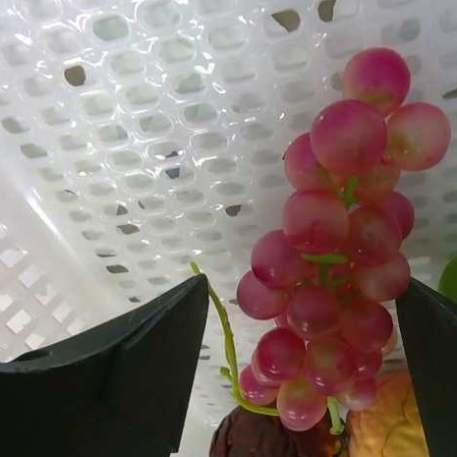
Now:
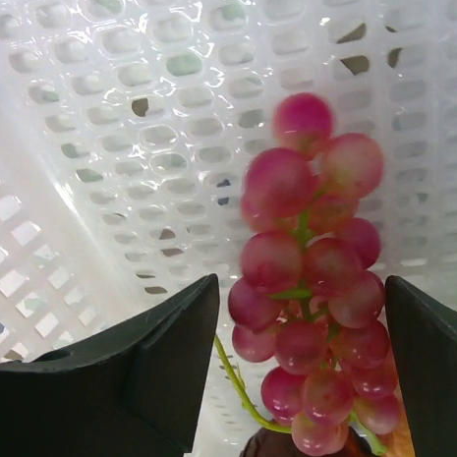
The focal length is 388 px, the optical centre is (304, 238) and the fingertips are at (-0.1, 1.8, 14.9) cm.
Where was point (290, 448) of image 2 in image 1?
[260, 425]
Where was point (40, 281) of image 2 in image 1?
out of view
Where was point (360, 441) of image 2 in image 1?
[329, 419]
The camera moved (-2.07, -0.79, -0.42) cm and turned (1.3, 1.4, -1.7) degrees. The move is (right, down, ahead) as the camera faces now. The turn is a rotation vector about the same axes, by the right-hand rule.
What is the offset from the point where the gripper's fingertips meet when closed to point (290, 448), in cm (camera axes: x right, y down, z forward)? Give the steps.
Match in image 1: (260, 425)
Lens distortion: small
With the camera's turn undone = (260, 425) rotated by (-1.3, -1.4, 1.7) degrees = (244, 435)
Disparity in x = 244 - 290 = -46 px
Pixels from centre = 244 - 304 = -60 px
Depth = (focal length × move right - pixels from centre × move ahead) / disparity = (388 × (-2.07) - (-60) × (-0.42)) / (-46) = (-803.16 - 25.2) / (-46) = -828.36 / (-46) = 18.0 cm
Right of the camera = (x - centre x) × depth / focal length = (290 - 304) × 18.0 / 388 = -0.6 cm
Down from the camera = (y - centre y) × depth / focal length = (448 - 238) × 18.0 / 388 = 9.7 cm
Offset = (right, down, depth) - fingertips = (-0.6, 9.7, 18.0) - (-0.1, 1.8, 14.9) = (-0.5, 7.9, 3.1) cm
Between the fingers? no
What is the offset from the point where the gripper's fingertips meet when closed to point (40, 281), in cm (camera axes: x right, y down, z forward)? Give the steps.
Match in image 1: out of view, so can't triangulate
Depth by eye ≈ 13.8 cm
Right of the camera = (x - centre x) × depth / focal length = (40 - 304) × 13.8 / 388 = -9.4 cm
Down from the camera = (y - centre y) × depth / focal length = (281 - 238) × 13.8 / 388 = 1.5 cm
Offset = (right, down, depth) - fingertips = (-9.4, 1.5, 13.8) - (-0.1, 1.8, 14.9) = (-9.3, -0.3, -1.1) cm
Between the fingers? no
